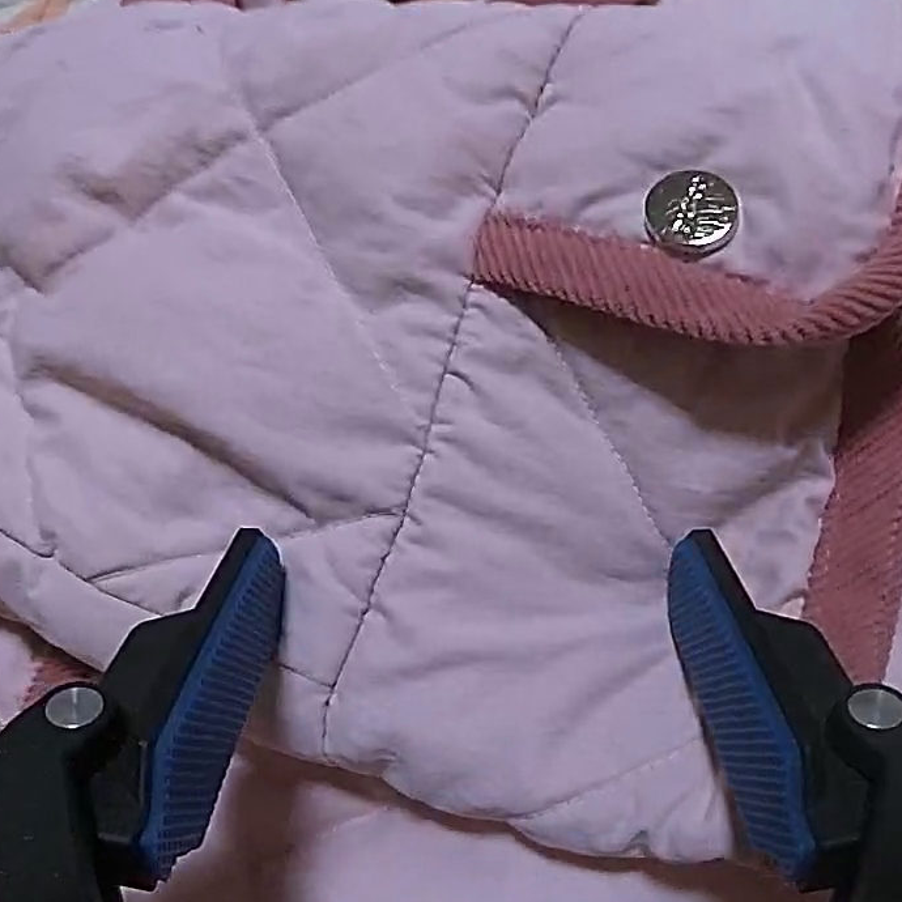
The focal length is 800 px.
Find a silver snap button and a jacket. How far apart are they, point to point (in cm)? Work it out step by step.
Silver snap button: pixel (692, 209), depth ≈ 11.6 cm
Jacket: pixel (250, 224), depth ≈ 14.0 cm
Gap in the image plane ≈ 7.3 cm
Depth gap = 14.0 - 11.6 = 2.4 cm
Distance = sqrt(gap in the image plane^2 + depth gap^2) = sqrt(7.3^2 + 2.4^2) = 7.7 cm
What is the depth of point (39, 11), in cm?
42.8
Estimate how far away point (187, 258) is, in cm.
14.1
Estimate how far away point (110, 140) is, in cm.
15.2
